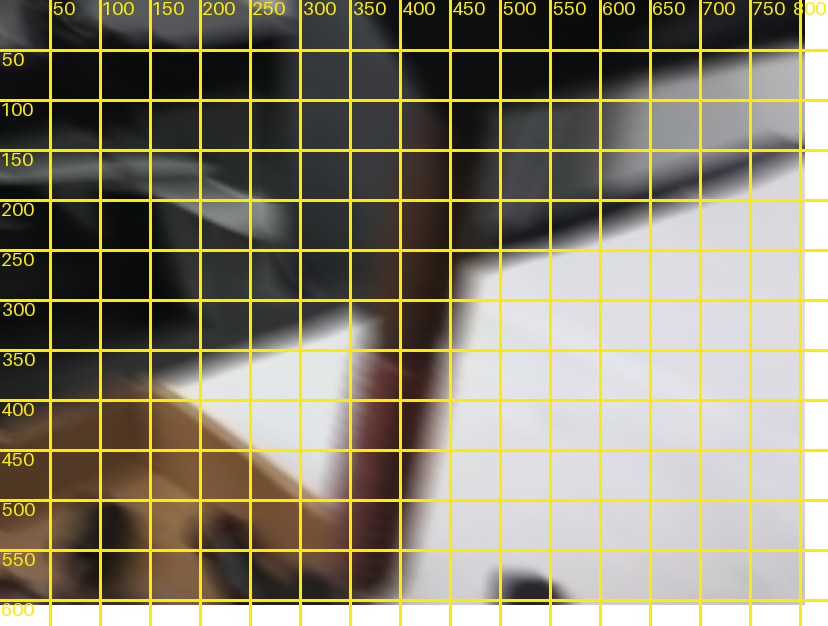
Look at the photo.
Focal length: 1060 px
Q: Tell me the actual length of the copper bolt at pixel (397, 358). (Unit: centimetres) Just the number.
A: 4.9
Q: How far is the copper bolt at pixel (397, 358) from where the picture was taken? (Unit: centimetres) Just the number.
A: 10.4
